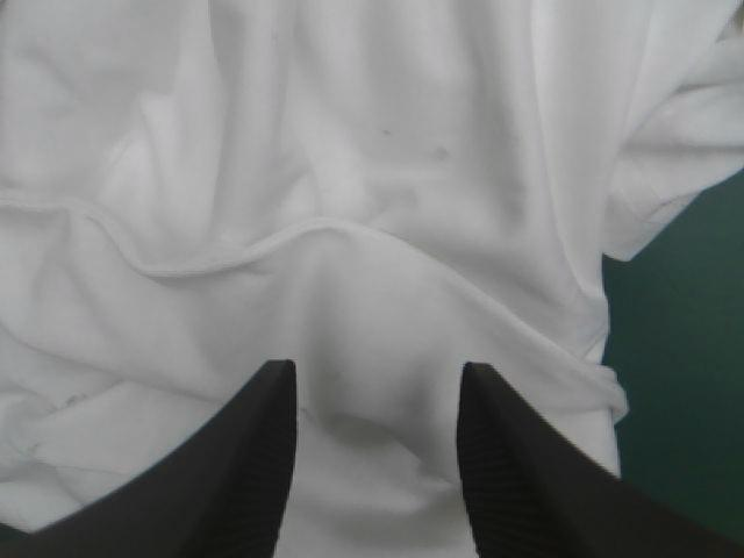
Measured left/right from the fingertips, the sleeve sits 8 cm right.
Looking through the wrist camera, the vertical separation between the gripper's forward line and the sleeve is 5 cm up.
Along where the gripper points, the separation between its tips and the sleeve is 5 cm.
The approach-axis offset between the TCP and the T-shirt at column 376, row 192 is 6 cm.
